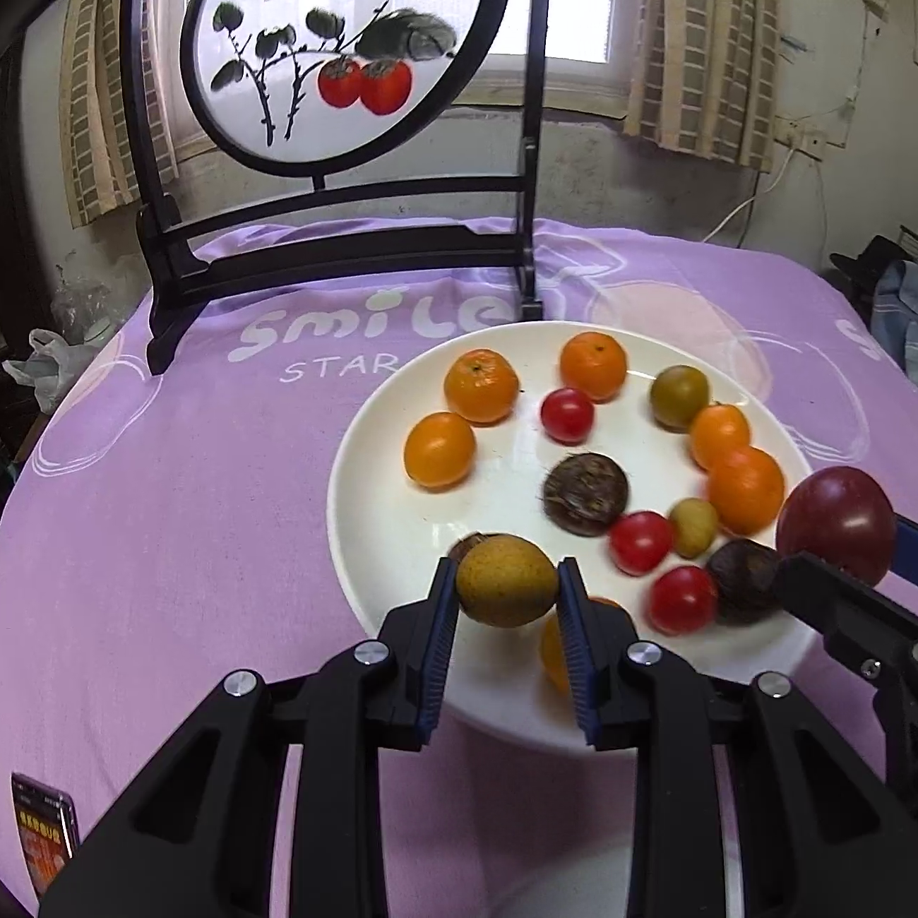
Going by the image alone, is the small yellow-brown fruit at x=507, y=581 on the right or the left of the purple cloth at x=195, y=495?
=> right
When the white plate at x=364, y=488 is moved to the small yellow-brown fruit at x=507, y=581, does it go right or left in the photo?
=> right
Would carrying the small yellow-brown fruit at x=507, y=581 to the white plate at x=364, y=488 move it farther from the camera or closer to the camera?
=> farther
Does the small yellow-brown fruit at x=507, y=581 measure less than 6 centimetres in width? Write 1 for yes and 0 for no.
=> 1
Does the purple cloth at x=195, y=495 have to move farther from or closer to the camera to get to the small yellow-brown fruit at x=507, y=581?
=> closer
